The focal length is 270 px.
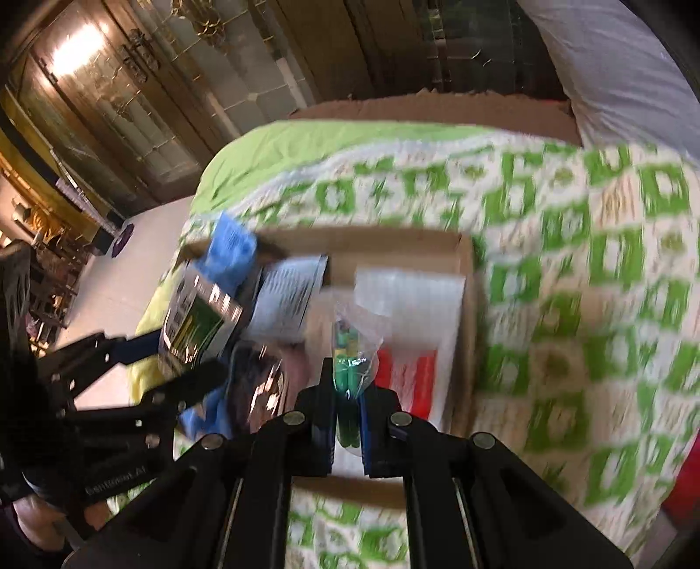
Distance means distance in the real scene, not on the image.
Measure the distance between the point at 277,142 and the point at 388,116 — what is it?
0.21 metres

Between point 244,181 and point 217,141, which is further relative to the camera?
point 217,141

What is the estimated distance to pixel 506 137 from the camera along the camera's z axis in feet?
0.62

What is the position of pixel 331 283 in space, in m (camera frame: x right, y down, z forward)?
(-0.014, -0.008, 0.235)

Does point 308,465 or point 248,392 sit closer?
point 308,465

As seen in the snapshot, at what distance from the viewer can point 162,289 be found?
217 millimetres

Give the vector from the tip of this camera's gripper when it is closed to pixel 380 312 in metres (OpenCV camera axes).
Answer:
(0.020, -0.024, 0.042)

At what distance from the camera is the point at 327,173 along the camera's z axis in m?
0.27

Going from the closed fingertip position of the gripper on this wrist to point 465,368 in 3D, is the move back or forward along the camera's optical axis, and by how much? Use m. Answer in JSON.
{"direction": "forward", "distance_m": 0.027}

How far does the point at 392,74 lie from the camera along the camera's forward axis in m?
0.65

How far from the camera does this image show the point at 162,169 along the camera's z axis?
119.4 centimetres

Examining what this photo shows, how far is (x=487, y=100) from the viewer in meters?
0.33

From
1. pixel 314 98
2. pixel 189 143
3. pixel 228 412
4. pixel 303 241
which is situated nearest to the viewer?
pixel 228 412

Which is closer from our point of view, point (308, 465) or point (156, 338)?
point (308, 465)

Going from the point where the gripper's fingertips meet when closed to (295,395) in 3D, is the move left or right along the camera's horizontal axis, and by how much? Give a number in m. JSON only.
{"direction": "left", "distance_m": 0.039}

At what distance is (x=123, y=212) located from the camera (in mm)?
1646

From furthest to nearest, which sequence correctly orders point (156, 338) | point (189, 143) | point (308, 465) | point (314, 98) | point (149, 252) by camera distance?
point (149, 252) > point (189, 143) > point (314, 98) > point (156, 338) > point (308, 465)

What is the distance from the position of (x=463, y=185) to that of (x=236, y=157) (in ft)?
0.99

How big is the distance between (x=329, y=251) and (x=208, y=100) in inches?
43.88

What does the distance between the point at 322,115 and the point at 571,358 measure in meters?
0.52

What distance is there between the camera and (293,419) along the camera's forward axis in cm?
7.8

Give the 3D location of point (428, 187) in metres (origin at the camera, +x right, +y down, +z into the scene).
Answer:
(0.078, -0.101, 0.234)

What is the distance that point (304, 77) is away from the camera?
707mm

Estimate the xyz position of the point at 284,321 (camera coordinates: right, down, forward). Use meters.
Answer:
(-0.052, 0.024, 0.217)

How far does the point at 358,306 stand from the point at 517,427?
5.45 inches

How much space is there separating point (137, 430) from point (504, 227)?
24.3 cm

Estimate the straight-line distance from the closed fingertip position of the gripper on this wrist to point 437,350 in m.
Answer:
0.06
